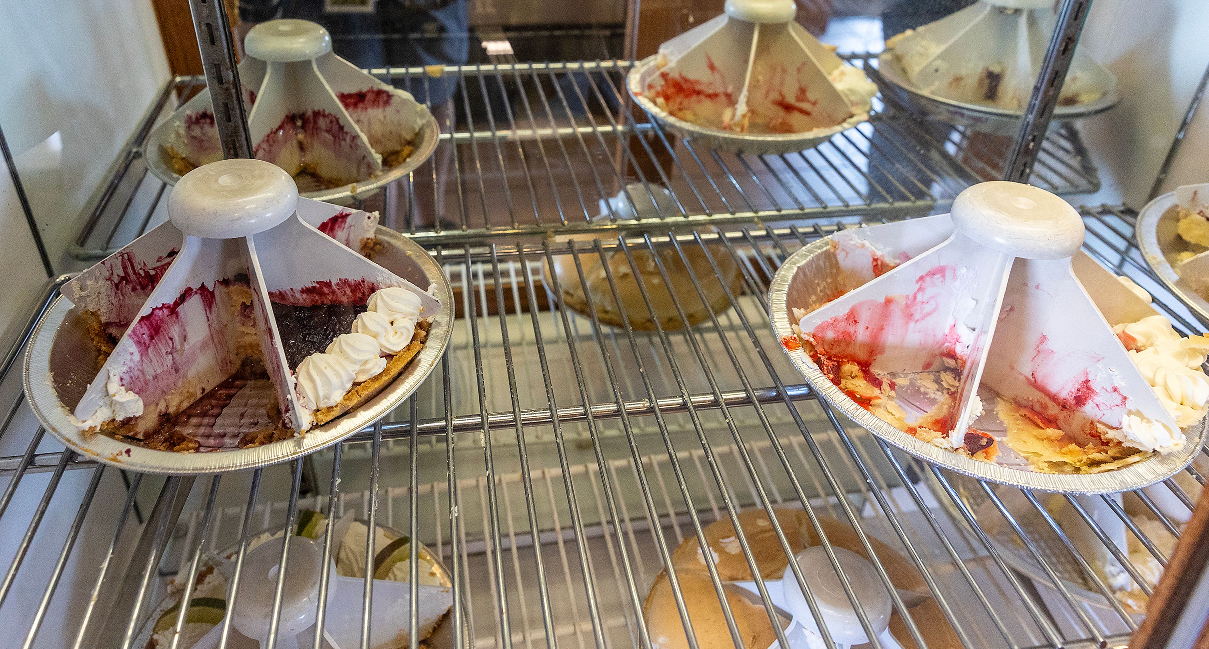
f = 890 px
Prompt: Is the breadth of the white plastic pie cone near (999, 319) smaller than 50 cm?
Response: Yes.

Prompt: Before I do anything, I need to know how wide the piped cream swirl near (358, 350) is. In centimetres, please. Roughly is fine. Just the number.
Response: 3

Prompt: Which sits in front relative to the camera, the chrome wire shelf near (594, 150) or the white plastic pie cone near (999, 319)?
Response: white plastic pie cone

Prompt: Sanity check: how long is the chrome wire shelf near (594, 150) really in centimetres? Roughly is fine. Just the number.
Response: 88

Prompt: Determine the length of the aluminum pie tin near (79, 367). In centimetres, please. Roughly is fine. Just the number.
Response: 23

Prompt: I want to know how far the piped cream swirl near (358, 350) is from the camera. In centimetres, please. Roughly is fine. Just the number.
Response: 50

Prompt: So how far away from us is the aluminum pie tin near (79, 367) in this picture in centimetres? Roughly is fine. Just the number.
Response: 49

